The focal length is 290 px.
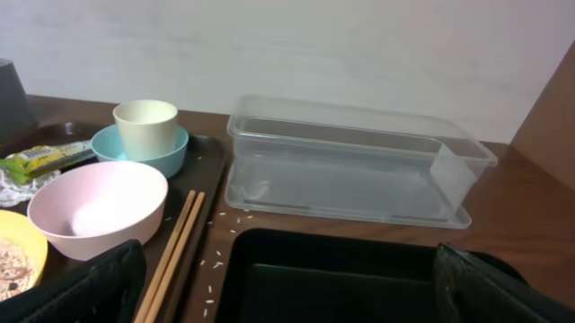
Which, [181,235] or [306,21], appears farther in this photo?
[306,21]

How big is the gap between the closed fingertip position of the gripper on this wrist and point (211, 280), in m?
0.205

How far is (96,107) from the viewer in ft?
1.880

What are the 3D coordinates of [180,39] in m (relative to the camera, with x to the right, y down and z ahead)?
(-0.193, -0.223, 0.534)

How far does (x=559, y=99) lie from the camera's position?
1.830 ft

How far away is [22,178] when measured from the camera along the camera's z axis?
12.87 inches

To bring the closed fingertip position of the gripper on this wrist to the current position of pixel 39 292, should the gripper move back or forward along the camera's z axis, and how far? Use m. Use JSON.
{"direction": "back", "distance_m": 0.034}

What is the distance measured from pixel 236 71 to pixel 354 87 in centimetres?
23.5

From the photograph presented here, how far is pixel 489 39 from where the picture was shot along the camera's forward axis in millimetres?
538

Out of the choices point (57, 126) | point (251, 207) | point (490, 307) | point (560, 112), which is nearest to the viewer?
point (490, 307)

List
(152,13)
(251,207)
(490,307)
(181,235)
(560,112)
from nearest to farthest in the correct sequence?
(490,307), (181,235), (251,207), (152,13), (560,112)

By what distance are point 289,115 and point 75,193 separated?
28.0 cm

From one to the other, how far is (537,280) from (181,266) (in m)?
0.383

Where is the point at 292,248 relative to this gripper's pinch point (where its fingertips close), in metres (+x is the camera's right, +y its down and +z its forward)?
(0.008, 0.051, 0.187)

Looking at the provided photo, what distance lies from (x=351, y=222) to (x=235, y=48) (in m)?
0.380

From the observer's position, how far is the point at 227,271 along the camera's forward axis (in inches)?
9.77

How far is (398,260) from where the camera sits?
0.289 metres

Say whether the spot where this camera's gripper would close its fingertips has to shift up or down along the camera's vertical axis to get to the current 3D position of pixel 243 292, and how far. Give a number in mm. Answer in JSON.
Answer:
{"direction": "down", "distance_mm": 85}

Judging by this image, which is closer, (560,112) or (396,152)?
(396,152)

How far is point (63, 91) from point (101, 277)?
0.669 metres

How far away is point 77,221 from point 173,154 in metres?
0.123

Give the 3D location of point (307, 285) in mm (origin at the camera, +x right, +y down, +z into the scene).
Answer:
(22, 120, 278)

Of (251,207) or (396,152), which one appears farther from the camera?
(251,207)

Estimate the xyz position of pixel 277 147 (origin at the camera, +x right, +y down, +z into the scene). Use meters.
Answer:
(-0.008, -0.014, 0.318)

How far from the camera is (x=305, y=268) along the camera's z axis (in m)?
0.293

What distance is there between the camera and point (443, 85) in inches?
23.00

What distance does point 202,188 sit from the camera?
0.382m
